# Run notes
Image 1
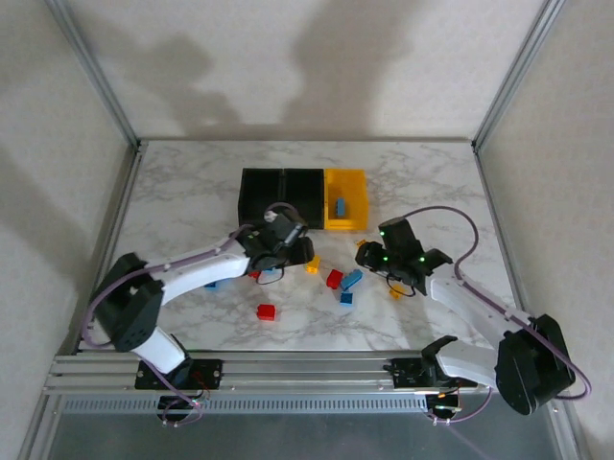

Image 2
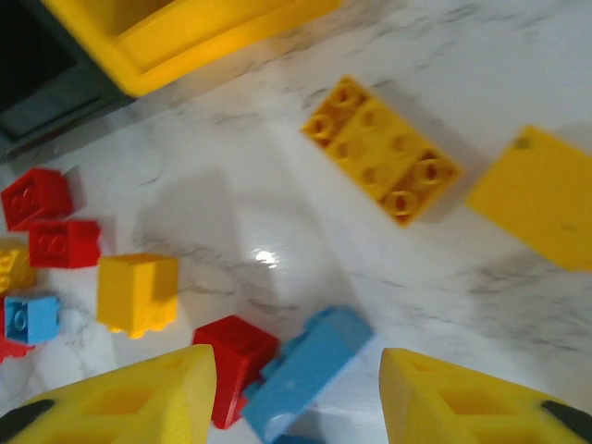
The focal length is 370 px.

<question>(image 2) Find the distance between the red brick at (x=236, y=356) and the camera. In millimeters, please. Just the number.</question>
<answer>164</answer>
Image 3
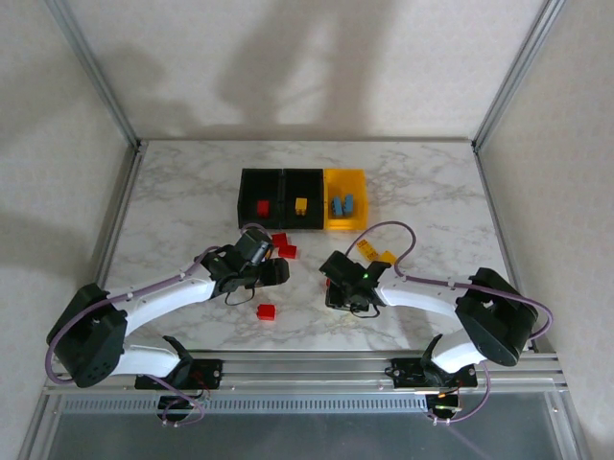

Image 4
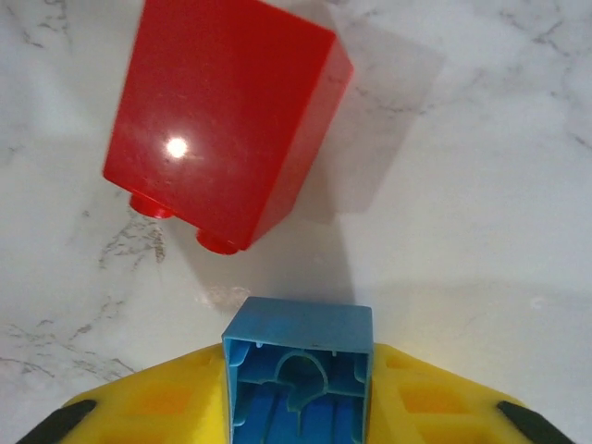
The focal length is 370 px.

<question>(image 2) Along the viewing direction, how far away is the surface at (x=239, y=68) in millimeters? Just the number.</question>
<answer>199</answer>
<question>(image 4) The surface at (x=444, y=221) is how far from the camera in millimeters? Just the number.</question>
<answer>85</answer>
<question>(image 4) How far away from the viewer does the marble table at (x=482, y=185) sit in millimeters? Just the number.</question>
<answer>81</answer>
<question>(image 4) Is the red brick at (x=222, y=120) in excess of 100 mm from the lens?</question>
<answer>no</answer>
